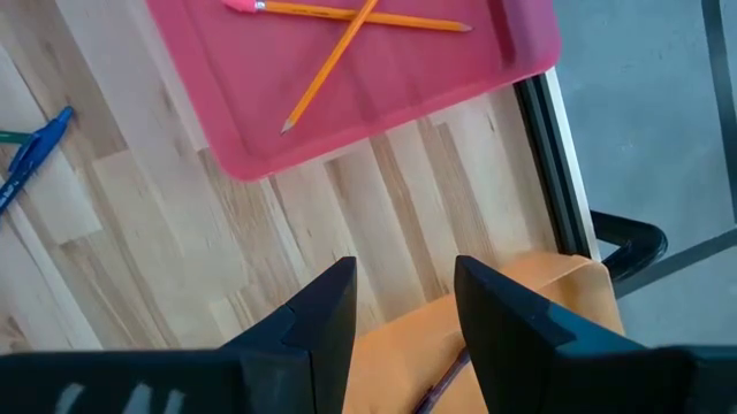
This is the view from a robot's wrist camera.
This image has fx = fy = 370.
Operator: Tell me the distance between the camera and the spot at column 449, row 168. Use a full sentence.
Robot: The spot at column 449, row 168 appears at a camera distance of 33.7 cm.
Operator: Which is farther out, the spot at column 223, row 257 or the spot at column 242, row 372? Use a full sentence.
Robot: Of the pair the spot at column 223, row 257 and the spot at column 242, row 372, the one farther out is the spot at column 223, row 257.
Operator: For this image, determine the depth of the spot at column 200, row 296. Use a full sentence.
Robot: The spot at column 200, row 296 sits 31.1 cm from the camera.
Operator: Work out how far the spot at column 327, row 137 is from the spot at column 75, row 252. Reply in plain English.
Robot: Straight-line distance, the spot at column 327, row 137 to the spot at column 75, row 252: 21.7 cm.
Operator: Estimate the camera's range to the spot at column 75, row 252. Use a full sentence.
Robot: Along the camera's viewing axis, the spot at column 75, row 252 is 28.8 cm out.
Operator: What's the depth to the spot at column 327, row 137? Use a full sentence.
Robot: The depth at the spot at column 327, row 137 is 31.2 cm.
